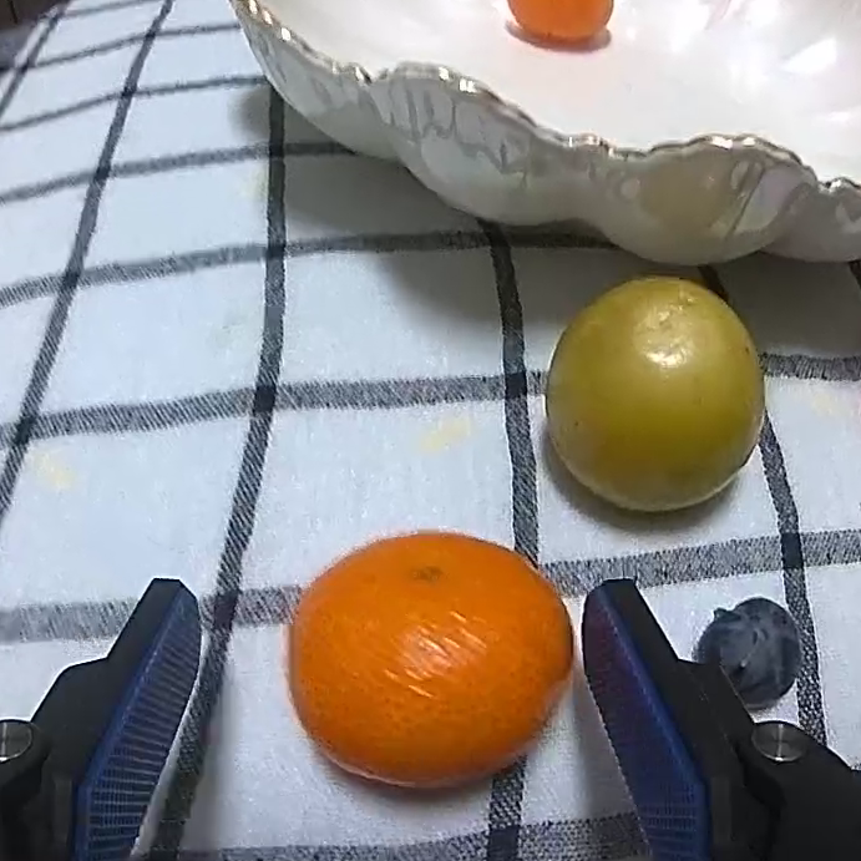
In this picture, how far from the camera is the blue-checked cloth? (Unit: cm) Just the number. 19.7
Checking: how far is the white bowl from my camera right now? (Unit: cm) Just the number. 26.9
Can the hand, opened 11 centimetres, get around the large orange mandarin at [430, 648]? Yes.
What distance separates the large orange mandarin at [430, 648] from the camera? (Unit: cm) Just the number. 10.3
